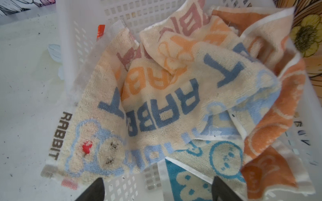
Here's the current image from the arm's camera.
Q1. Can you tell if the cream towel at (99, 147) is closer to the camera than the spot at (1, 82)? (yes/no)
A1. yes

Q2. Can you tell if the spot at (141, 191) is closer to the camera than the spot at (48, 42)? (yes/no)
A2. yes

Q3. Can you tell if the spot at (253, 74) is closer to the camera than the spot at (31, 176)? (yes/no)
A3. yes

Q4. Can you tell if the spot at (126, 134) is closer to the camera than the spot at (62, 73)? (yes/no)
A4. yes

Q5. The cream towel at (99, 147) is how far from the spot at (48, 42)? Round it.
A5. about 28cm

